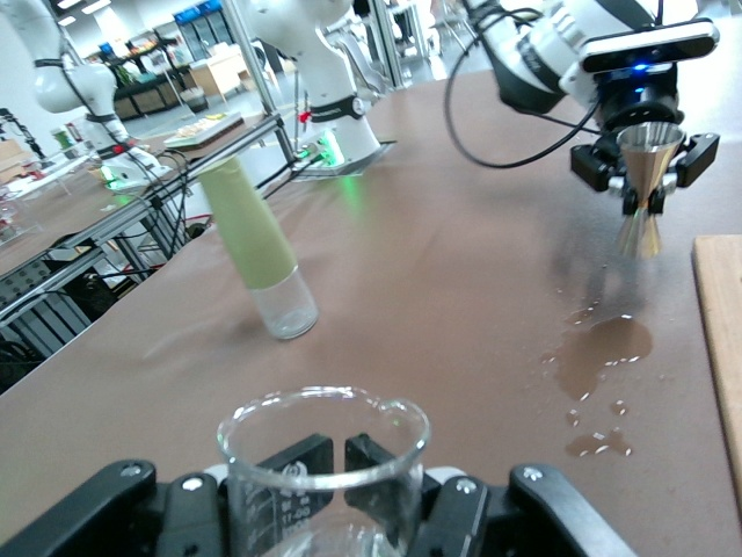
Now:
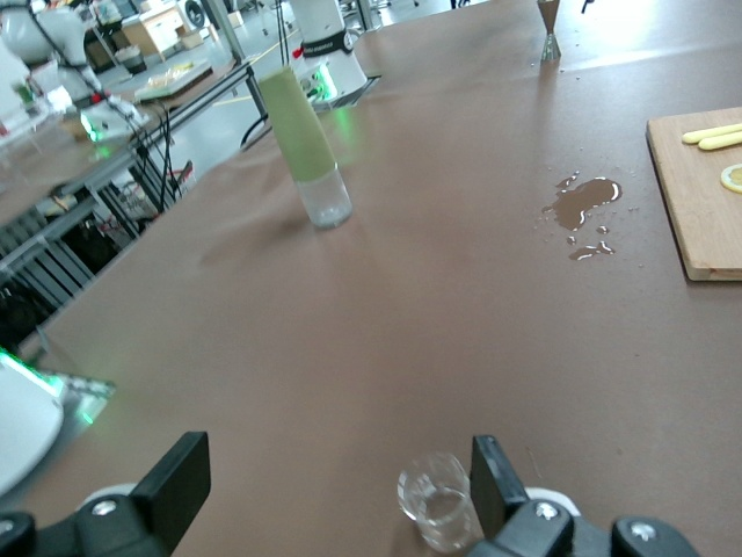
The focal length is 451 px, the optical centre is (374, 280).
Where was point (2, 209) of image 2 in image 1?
[9, 257]
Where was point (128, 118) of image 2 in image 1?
[146, 169]
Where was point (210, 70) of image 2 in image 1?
[241, 120]
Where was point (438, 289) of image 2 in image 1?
hidden
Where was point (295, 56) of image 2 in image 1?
[302, 119]
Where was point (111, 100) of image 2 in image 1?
[132, 151]
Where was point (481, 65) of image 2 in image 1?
[504, 137]
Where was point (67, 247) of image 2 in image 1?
[69, 298]
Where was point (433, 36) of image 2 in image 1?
[460, 98]
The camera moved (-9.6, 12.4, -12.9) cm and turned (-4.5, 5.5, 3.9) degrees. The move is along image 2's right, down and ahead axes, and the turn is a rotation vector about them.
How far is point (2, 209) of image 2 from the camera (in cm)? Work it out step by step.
Same point in image 1: (9, 257)
Lens distortion: small
Without the rotation = (9, 257) rotated by (4.5, -5.5, -3.9) degrees = (-73, 247)
Parallax in x = -73 − 2 = -75 px
Pixels from centre = -73 − 374 = -447 px
Depth = (focal length × move right − pixels from centre × move ahead) ÷ parallax = (451 × (-9.6) − (-447) × (-12.9)) ÷ (-75) = (-4329.6 − 5766.3) ÷ (-75) = -10095.9 ÷ (-75) = 134.6 cm
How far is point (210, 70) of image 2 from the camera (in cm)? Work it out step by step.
Same point in image 1: (241, 120)
Lens distortion: small
Without the rotation = (241, 120) rotated by (4.5, -5.5, -3.9) degrees = (175, 84)
Parallax in x = 175 − 210 = -35 px
Pixels from centre = 175 − 374 = -199 px
Depth = (focal length × move right − pixels from centre × move ahead) ÷ parallax = (451 × (-9.6) − (-199) × (-12.9)) ÷ (-35) = (-4329.6 − 2567.1) ÷ (-35) = -6896.7 ÷ (-35) = 197.0 cm
